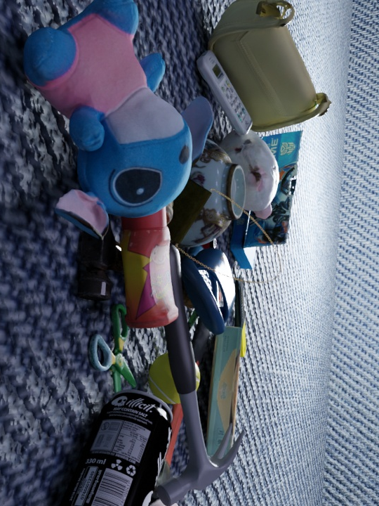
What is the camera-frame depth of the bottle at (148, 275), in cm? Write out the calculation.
Edges: (141, 217), (153, 328)
Real size across the view ≈ 11.3 cm
Size in the image = √((153 - 141)² + (328 - 217)²) = 112 px
Focal length ≈ 640 px
Distance = focal length · real size / size in the image = 640 · 11.3 / 112 = 64.6 cm
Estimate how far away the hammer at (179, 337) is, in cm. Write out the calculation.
Edges: (182, 304), (168, 505)
Real size across the view ≈ 28.3 cm
Size in the image = √((182 - 168)² + (505 - 304)²) = 201 px
Distance = focal length · real size / size in the image = 640 · 28.3 / 201 = 90.1 cm
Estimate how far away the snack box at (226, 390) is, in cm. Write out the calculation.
Edges: (226, 326), (213, 454)
Real size across the view ≈ 20.5 cm
Size in the image = √((226 - 213)² + (454 - 326)²) = 129 px
Distance = focal length · real size / size in the image = 640 · 20.5 / 129 = 101.7 cm
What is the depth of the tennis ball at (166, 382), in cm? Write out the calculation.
Edges: (147, 379), (200, 379)
Real size across the view ≈ 6.6 cm
Size in the image = 200 - 147 = 53 px
Distance = focal length · real size / size in the image = 640 · 6.6 / 53 = 79.7 cm
